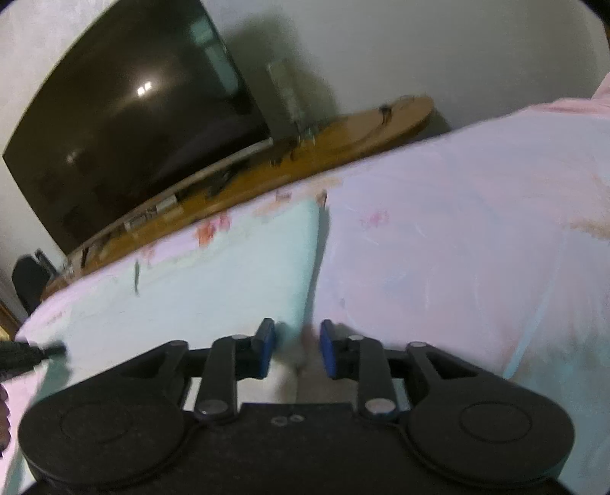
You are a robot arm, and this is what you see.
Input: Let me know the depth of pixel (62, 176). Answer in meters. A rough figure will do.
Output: 0.82 m.
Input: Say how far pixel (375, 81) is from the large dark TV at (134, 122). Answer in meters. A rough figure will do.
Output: 0.80 m.
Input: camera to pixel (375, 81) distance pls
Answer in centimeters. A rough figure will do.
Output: 80 cm.
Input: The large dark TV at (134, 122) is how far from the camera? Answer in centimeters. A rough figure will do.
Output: 71 cm.
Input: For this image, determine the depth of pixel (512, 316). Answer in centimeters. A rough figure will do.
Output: 11 cm.
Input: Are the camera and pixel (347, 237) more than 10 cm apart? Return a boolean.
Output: True
